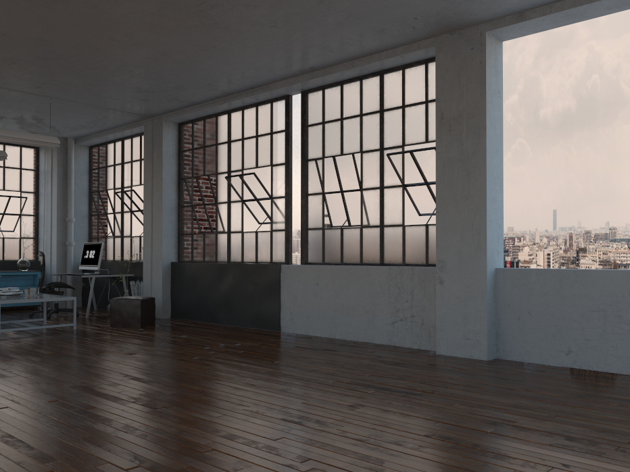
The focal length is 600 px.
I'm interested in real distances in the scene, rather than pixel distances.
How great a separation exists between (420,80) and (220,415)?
176 inches

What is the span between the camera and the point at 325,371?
521 centimetres

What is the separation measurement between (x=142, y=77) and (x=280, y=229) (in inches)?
103

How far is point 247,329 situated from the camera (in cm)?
817

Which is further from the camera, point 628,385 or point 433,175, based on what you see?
point 433,175

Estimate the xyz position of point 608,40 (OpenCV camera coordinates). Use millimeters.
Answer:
(14392, -9569, 29534)

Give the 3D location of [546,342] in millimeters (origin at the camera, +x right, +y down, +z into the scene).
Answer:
(2136, 979, 5512)

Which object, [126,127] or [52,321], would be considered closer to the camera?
[52,321]

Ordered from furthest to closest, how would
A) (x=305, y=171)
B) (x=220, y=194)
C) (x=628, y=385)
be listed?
(x=220, y=194)
(x=305, y=171)
(x=628, y=385)

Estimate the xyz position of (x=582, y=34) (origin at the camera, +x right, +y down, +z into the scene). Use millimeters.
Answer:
(13704, -10322, 30901)

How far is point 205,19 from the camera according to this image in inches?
226

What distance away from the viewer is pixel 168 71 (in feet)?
24.2

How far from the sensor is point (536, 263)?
33180 millimetres

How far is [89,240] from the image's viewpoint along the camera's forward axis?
11.8m

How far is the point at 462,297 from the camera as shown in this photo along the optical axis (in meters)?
5.91

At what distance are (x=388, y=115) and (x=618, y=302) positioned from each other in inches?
127

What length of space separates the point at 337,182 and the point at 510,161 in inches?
1153

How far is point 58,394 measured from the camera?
14.2 feet

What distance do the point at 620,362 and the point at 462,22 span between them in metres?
3.43

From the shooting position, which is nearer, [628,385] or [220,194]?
[628,385]

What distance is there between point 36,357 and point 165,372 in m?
1.65

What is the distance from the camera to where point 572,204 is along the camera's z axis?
102 feet

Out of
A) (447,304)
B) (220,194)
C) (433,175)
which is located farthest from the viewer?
(220,194)
